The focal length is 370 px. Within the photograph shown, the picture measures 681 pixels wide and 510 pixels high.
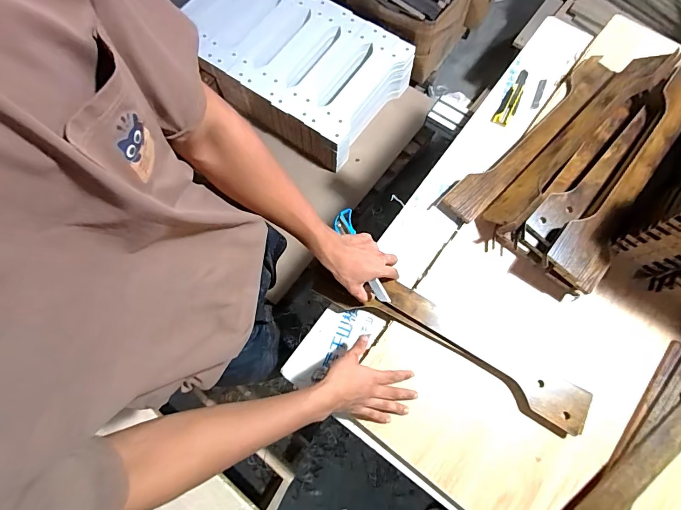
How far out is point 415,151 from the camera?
155.2 centimetres

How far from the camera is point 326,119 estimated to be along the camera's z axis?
1375 millimetres

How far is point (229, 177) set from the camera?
494 mm

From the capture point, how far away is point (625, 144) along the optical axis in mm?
779

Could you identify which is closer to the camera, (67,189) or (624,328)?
(67,189)

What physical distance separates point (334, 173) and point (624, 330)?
1.118 meters

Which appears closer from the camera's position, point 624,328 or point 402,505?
point 624,328

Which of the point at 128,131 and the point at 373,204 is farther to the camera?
the point at 373,204

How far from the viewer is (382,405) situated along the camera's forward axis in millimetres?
651

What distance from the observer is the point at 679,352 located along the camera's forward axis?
2.305ft

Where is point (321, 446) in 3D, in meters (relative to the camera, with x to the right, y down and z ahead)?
(-0.070, 0.694, 1.338)

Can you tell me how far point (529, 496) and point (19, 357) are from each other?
75.5 cm

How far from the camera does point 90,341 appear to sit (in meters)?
0.314

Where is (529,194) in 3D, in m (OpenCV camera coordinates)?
(0.379, -0.122, 0.740)

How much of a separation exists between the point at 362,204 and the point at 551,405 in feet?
3.328

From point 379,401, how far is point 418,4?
1469mm

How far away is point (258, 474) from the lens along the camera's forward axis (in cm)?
133.6

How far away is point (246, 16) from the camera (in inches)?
62.70

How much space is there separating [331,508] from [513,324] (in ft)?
3.333

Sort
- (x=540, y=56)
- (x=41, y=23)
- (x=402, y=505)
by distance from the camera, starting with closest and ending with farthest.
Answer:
1. (x=41, y=23)
2. (x=540, y=56)
3. (x=402, y=505)

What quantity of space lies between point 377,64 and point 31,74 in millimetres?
1429

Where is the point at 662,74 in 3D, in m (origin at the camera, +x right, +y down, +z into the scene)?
(0.697, -0.392, 0.800)

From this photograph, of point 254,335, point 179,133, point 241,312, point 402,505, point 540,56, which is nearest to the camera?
point 179,133
